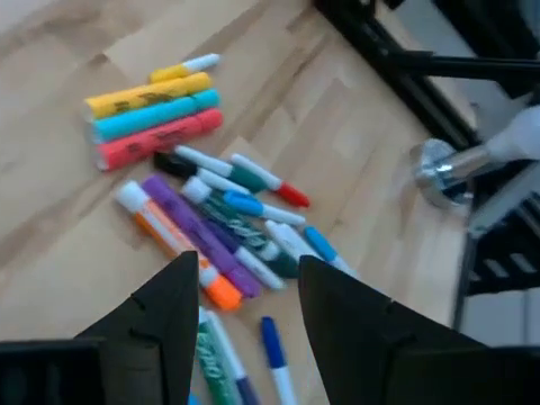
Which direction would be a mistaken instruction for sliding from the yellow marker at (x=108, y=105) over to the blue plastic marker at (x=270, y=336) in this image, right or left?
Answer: left
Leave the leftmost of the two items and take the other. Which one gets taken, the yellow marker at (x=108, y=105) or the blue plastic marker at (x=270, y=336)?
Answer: the blue plastic marker
